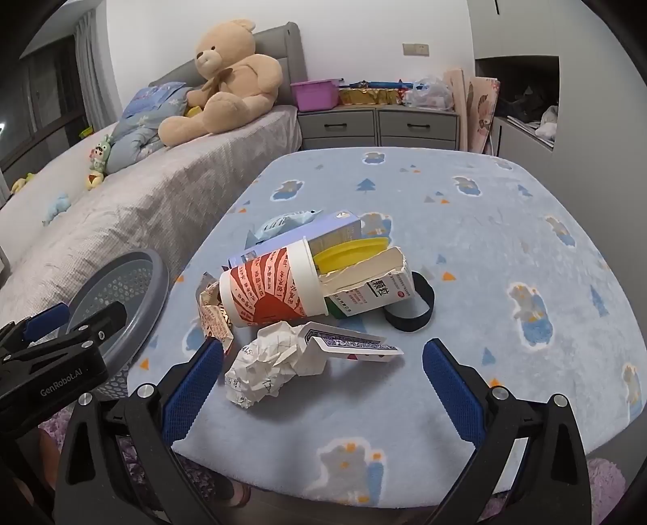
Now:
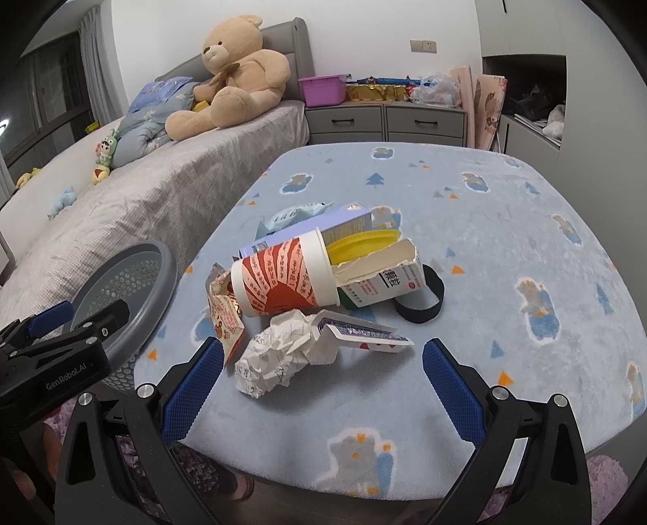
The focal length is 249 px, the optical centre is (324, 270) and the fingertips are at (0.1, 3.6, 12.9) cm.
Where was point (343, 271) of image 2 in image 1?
[331, 281]
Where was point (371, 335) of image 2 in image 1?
[358, 345]
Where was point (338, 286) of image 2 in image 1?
[326, 295]
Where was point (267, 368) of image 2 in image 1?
[254, 380]
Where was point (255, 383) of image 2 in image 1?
[244, 393]
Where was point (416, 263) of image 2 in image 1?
[405, 272]
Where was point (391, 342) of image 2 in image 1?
[380, 352]
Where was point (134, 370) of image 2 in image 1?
[128, 379]
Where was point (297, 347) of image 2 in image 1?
[284, 358]
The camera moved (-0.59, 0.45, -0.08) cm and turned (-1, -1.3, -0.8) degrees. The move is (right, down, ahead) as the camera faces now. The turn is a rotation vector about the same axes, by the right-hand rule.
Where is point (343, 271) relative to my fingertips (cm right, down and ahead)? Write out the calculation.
Same point in image 1: (331, 281)
Lens distortion: small
Corrected for the turn = (331, 281) rotated by (1, 1.3, 0.8) degrees = (337, 277)
Shift in x = 337 − 343 = -6 px, too small to triangulate
Depth ≈ 21.8 cm
Right of the camera = (x − centre x) × depth / focal length = (343 − 324) × 21.8 / 249 = 1.7 cm
Down from the camera = (y − centre y) × depth / focal length = (271 − 270) × 21.8 / 249 = 0.1 cm
Offset = (right, down, depth) − fingertips = (1.7, 0.1, 21.8) − (0.1, 3.6, 12.9) = (1.6, -3.5, 8.9) cm
Between the fingers? no
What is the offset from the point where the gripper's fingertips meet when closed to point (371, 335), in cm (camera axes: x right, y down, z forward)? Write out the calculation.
Same point in image 1: (358, 345)
Lens distortion: small
Corrected for the turn = (358, 345) rotated by (1, 1.3, 0.8) degrees = (363, 341)
Shift in x = 363 − 371 = -8 px, too small to triangulate
Depth ≈ 17.2 cm
Right of the camera ≈ 3.4 cm
Down from the camera ≈ 4.6 cm
Offset = (right, down, depth) − fingertips = (3.4, 4.6, 17.2) − (0.1, 3.6, 12.9) = (3.3, 1.0, 4.3) cm
Between the fingers? no
